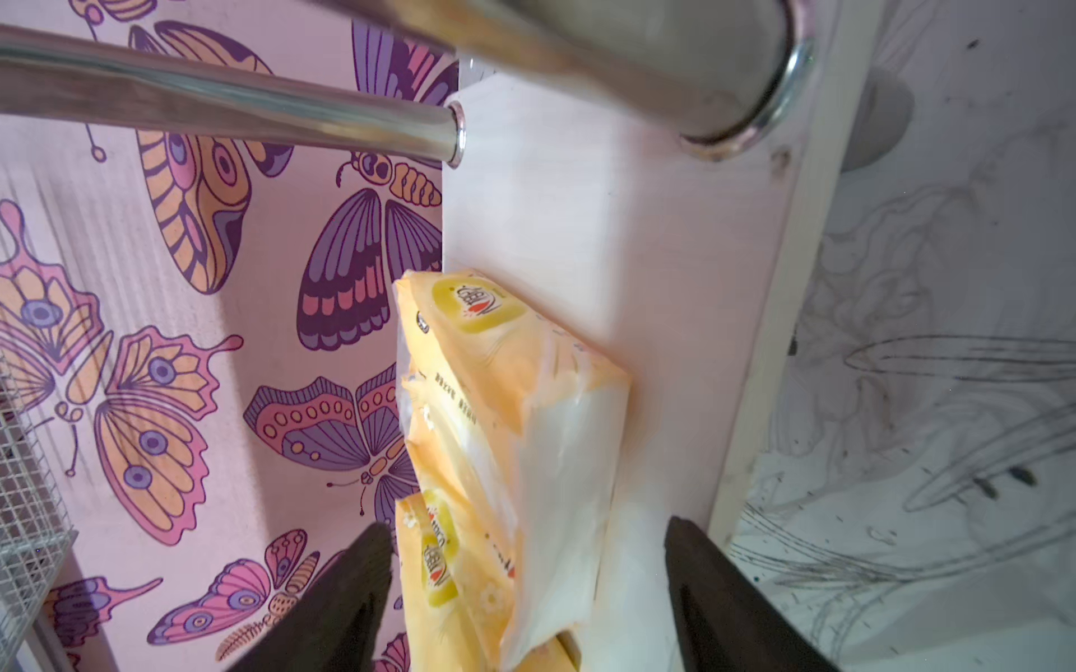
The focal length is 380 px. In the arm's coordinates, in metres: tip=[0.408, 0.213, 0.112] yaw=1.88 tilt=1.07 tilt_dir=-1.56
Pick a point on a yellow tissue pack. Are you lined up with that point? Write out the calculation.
Yellow tissue pack: at (513, 400)
Spot straight below the gripper: (642, 496)
Offset right in the picture ≈ -0.011 m
Offset up in the picture ≈ 0.033 m
Picture right, in the arm's axes = (cos(yaw), sin(yaw)) = (cos(1.88), sin(1.88)) = (-0.304, 0.953)
Picture up, in the arm's axes = (-sin(yaw), cos(yaw)) = (-0.953, -0.304)
Move = offset right × picture right + offset up × picture up = -0.011 × (-0.304, 0.953) + 0.033 × (-0.953, -0.304) = (-0.028, -0.021) m
New position = tip + move = (0.408, 0.213) + (-0.028, -0.021) = (0.380, 0.192) m
Distance to move = √((-0.028)² + (-0.021)²) = 0.035 m
Lined up (within 0.02 m)? 0.035 ≥ 0.02, so no
